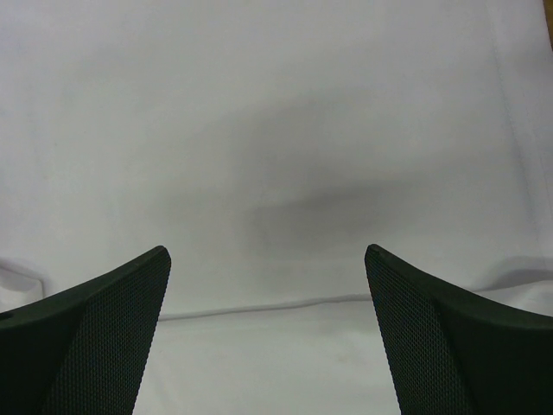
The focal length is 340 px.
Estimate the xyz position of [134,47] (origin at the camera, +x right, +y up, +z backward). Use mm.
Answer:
(-81, 90, -188)

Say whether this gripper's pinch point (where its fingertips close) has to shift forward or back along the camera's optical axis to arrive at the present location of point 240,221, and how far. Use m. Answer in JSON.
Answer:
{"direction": "forward", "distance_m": 0.057}

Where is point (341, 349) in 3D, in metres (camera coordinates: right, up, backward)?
(0.041, -0.091, -0.218)

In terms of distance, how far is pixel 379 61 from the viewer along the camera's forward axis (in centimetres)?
16.4

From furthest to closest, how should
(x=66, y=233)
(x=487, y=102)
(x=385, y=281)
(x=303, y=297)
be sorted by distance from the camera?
(x=66, y=233)
(x=303, y=297)
(x=487, y=102)
(x=385, y=281)

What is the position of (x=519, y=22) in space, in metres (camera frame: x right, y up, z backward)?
(0.106, 0.082, -0.147)

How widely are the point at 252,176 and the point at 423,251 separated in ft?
0.343

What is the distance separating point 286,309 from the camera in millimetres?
218

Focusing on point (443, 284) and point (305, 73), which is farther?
point (305, 73)

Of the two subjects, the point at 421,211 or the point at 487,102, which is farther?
the point at 421,211

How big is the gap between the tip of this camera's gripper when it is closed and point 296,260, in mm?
61

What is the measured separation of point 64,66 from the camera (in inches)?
7.90

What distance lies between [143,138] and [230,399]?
0.197m

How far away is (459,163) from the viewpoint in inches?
6.69

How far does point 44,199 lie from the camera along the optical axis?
0.768 feet

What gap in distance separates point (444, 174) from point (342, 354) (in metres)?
0.129

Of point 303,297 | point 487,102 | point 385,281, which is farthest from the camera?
point 303,297

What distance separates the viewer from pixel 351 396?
0.228 meters

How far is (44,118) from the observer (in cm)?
21.5

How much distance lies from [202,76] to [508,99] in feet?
0.503

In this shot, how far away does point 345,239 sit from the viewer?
196mm

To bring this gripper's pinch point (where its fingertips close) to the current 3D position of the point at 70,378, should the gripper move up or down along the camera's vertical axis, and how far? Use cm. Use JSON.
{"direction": "down", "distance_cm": 2.1}

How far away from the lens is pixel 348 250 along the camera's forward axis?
0.647 feet

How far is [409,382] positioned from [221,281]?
0.144 meters

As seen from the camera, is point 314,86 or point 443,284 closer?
point 443,284

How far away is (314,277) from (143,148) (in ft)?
0.429

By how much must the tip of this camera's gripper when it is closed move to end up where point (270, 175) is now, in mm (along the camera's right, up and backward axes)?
(2, 39, -44)
